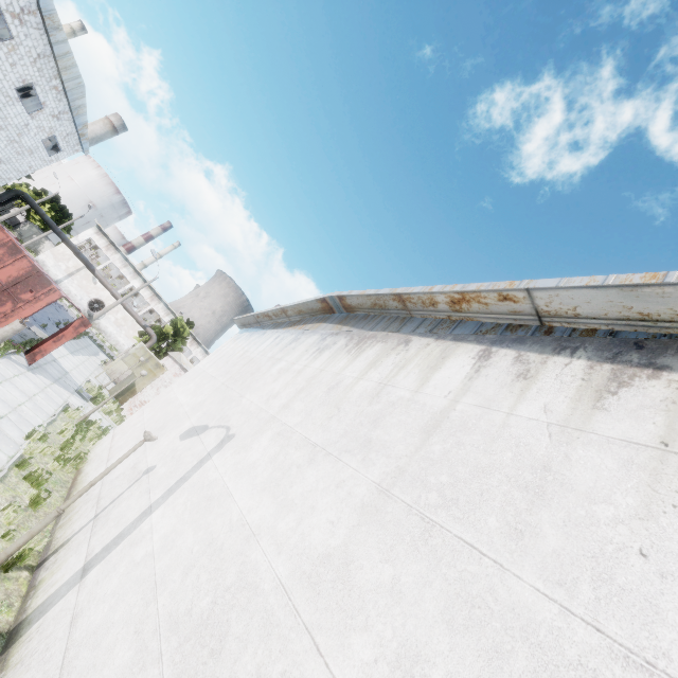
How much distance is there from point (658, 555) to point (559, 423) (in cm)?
123

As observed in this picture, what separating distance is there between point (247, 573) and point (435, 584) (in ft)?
7.33

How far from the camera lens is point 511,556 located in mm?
2531

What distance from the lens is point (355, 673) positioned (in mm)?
2475

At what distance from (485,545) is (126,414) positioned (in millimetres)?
25142

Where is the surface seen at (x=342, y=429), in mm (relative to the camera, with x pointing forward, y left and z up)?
(5043, -55, -1347)

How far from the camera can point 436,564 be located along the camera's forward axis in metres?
2.78

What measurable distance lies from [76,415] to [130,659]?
15.0m

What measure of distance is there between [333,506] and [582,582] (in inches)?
94.3

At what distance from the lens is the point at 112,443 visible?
12125 mm

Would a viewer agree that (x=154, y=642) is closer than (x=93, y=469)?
Yes

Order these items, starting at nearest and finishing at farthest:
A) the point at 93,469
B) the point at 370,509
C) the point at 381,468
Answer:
the point at 370,509 < the point at 381,468 < the point at 93,469

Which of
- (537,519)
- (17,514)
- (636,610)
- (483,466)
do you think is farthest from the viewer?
(17,514)

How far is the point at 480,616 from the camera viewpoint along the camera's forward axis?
2.34m

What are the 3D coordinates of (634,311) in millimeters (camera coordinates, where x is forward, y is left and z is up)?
(3451, -3004, 275)

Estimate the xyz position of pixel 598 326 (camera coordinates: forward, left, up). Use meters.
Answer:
(3.87, -2.95, 0.14)

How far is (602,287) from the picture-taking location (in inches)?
139

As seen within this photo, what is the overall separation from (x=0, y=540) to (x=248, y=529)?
6.37 metres

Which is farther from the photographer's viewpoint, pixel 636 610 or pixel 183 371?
pixel 183 371

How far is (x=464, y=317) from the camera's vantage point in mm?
5609

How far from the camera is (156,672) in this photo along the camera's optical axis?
341 centimetres

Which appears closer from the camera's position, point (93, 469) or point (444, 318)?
point (444, 318)

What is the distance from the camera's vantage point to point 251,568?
383cm
